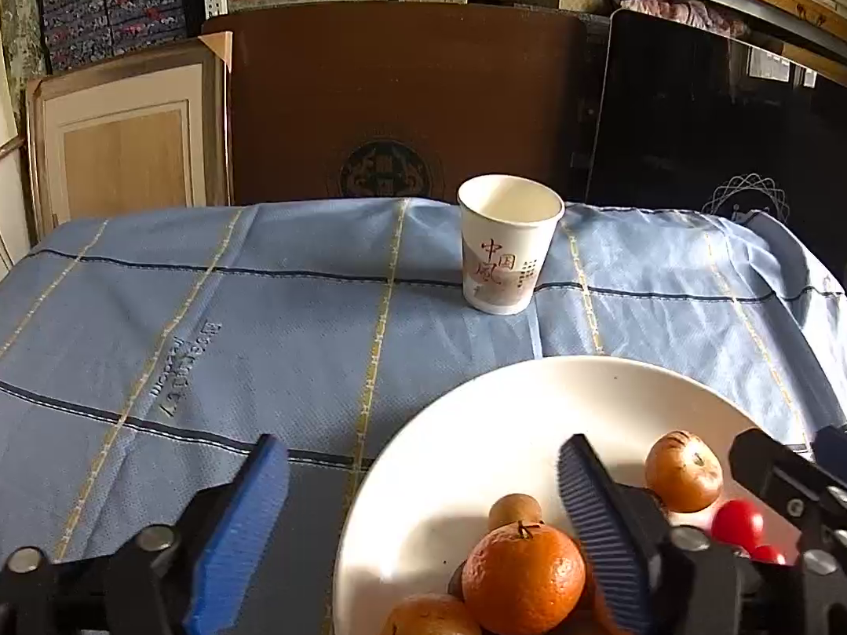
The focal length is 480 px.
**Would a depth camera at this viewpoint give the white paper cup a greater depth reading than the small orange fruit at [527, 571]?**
yes

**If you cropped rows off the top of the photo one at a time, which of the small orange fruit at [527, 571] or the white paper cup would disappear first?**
the white paper cup

